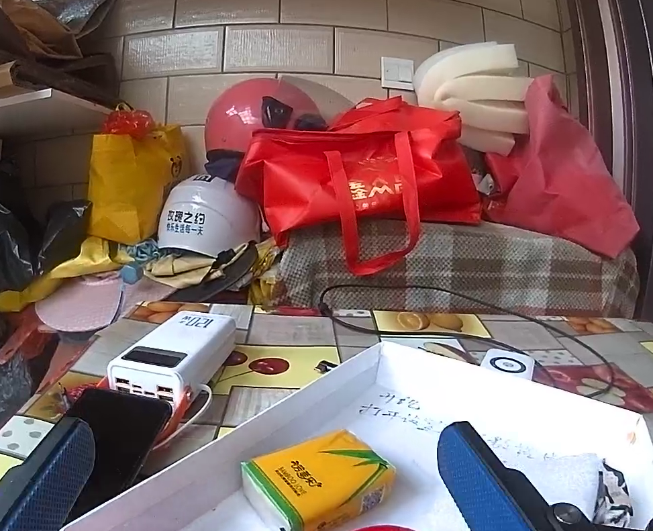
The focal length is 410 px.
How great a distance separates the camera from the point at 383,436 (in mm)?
281

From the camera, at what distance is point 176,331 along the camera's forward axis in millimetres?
362

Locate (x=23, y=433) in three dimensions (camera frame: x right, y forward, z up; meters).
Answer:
(-0.214, 0.219, -0.117)

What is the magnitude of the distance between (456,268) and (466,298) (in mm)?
57

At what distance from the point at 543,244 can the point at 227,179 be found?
59.9 cm

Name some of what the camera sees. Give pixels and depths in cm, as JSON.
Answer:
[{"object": "white power bank", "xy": [172, 357], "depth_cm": 30.8}, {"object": "white shallow tray", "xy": [378, 360], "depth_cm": 35.6}, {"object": "yellow tissue pack", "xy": [318, 485], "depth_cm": 18.8}, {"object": "black phone", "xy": [119, 443], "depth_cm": 21.3}]

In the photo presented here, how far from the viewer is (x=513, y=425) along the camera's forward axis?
0.29m

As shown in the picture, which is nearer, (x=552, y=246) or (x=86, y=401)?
(x=86, y=401)

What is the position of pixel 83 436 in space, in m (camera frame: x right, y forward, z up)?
(-0.063, 0.088, -0.044)

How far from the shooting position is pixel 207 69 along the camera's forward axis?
0.93m

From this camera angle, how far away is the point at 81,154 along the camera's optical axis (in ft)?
3.03

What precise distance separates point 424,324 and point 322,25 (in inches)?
31.38

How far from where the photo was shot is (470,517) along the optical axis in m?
0.08

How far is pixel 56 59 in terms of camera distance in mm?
656

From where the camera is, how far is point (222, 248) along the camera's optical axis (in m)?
0.76

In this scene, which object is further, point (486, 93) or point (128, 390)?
point (486, 93)

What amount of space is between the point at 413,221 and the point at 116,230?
552 mm

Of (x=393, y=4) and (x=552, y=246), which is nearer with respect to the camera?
(x=552, y=246)
